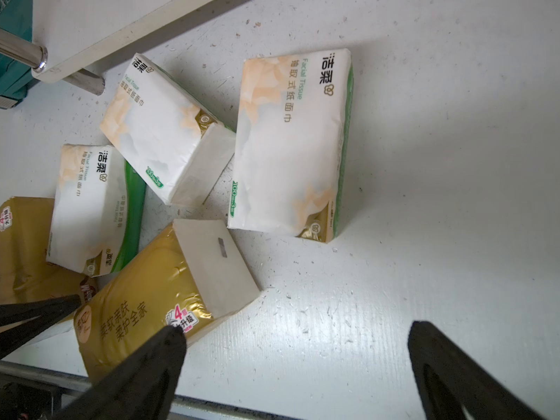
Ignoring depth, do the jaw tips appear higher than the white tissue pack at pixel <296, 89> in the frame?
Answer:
No.
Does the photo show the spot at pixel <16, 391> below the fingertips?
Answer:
Yes.
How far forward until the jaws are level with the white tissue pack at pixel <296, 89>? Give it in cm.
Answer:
14.0 cm.
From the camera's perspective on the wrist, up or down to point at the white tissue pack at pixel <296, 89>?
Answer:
Up.
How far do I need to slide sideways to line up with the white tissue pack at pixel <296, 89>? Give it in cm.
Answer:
Right by 0.4 cm.
